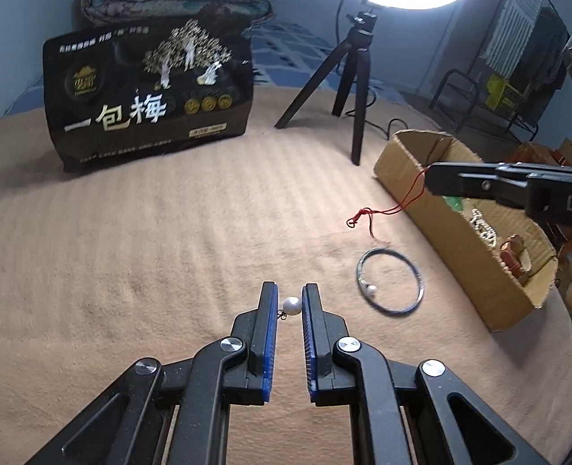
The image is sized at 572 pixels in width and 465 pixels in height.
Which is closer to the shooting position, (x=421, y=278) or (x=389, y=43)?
(x=421, y=278)

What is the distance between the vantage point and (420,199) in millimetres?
273

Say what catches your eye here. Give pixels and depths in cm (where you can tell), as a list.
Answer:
- red cord [395,209]
- small white pearl earring [291,306]: 11.7 cm
- black tripod [354,69]
- cardboard box [410,163]: 27.0 cm
- black snack bag [148,100]: 23.4 cm

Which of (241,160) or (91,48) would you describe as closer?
(91,48)

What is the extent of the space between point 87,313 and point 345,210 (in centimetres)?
26.1

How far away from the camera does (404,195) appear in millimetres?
296

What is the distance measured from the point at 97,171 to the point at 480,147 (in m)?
2.055

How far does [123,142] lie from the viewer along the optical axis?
0.242 meters

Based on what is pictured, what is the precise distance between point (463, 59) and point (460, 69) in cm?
9.8

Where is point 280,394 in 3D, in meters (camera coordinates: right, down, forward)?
(-0.004, 0.110, 0.163)

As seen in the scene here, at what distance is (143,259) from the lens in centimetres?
20.2

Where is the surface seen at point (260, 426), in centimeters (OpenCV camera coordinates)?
(-1.7, 12.6, 14.6)

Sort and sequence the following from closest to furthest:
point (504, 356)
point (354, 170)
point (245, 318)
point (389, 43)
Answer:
point (245, 318), point (504, 356), point (354, 170), point (389, 43)

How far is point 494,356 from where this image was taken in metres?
0.205

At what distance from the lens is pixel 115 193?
234mm

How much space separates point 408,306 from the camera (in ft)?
0.745

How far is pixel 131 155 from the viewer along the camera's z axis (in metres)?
0.270

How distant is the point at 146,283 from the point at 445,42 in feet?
7.833
